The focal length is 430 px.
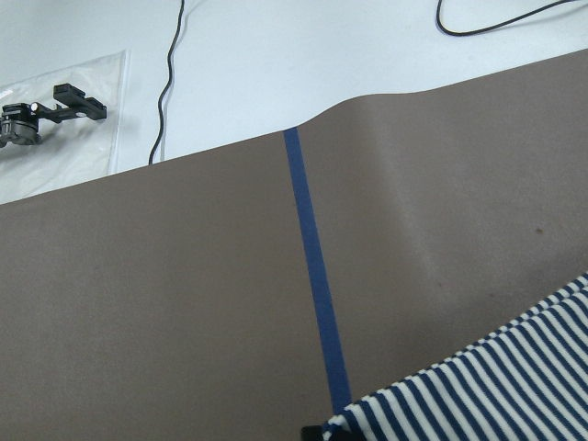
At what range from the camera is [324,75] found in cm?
47.4

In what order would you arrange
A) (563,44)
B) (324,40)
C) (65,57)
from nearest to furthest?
1. (563,44)
2. (324,40)
3. (65,57)

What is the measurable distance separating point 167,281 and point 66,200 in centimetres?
11.9

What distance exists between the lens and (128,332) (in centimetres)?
25.8

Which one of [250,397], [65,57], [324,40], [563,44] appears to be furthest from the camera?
[65,57]

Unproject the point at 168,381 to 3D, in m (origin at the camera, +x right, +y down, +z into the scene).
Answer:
(-0.070, 0.088, 0.237)

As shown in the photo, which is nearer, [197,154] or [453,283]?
[453,283]

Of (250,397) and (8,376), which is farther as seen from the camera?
(8,376)

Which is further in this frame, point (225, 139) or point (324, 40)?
point (324, 40)

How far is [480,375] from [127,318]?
200mm

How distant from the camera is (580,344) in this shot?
6.81 inches

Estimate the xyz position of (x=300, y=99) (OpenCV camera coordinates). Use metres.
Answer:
(0.007, -0.134, 0.465)

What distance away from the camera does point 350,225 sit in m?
0.26

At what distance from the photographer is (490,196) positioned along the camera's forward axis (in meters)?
0.24

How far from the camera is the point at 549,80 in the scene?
0.900 feet

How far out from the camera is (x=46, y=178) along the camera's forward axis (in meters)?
0.49

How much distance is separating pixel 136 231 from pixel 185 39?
36.6 centimetres

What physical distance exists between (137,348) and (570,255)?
0.24 meters

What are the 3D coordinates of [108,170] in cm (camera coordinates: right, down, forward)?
(-20.7, -5.9, 47.6)

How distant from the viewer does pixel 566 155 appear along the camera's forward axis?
0.25 meters

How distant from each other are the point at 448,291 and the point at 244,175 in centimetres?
15.0

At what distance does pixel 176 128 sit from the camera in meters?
0.48

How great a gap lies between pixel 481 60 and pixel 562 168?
0.24 m
